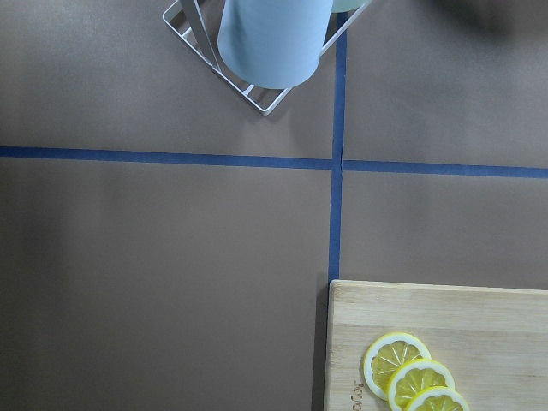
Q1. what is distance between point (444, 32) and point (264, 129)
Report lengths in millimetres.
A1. 194 millimetres

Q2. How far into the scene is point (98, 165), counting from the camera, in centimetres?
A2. 36.7 centimetres

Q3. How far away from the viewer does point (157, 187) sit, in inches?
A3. 14.4 inches

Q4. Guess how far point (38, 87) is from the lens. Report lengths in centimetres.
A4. 37.1 centimetres

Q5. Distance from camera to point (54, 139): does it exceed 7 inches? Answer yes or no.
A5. yes

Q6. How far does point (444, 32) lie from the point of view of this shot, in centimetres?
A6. 37.6 centimetres

